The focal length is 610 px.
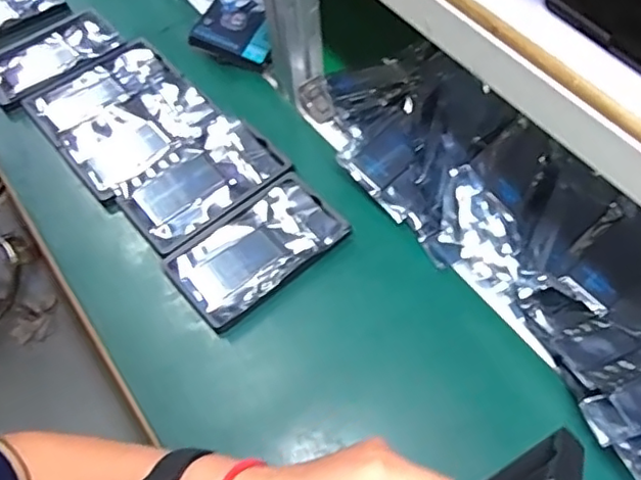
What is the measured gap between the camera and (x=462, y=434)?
0.500 metres

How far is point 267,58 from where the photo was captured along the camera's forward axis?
0.718m

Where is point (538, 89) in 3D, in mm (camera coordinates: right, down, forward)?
(165, -115, 461)

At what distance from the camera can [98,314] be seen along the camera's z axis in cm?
56.7

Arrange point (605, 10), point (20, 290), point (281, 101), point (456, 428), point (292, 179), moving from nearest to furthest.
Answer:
point (605, 10) < point (456, 428) < point (292, 179) < point (281, 101) < point (20, 290)

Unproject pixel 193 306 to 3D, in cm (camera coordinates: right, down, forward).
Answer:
(-11.5, 6.1, 56.1)

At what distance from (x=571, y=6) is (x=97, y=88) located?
1.766 ft

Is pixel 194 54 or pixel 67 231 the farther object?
pixel 194 54

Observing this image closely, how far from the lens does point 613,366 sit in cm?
47.4

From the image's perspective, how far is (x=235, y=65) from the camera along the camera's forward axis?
723 millimetres

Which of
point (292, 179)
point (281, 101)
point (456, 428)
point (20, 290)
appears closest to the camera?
point (456, 428)

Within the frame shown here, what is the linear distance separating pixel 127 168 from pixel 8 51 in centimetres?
24.1

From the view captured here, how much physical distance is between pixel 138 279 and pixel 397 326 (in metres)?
0.244

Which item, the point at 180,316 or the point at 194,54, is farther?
the point at 194,54

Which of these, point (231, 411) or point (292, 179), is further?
point (292, 179)

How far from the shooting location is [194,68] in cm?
74.2

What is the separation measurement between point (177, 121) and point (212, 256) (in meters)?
0.179

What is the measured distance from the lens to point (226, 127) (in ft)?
2.152

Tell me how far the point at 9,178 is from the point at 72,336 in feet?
2.585

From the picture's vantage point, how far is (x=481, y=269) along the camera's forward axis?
544 millimetres

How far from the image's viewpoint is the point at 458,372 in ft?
1.713

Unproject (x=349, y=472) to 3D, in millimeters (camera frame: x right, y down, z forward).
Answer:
(15, 125, 329)

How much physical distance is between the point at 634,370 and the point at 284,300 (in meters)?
0.300
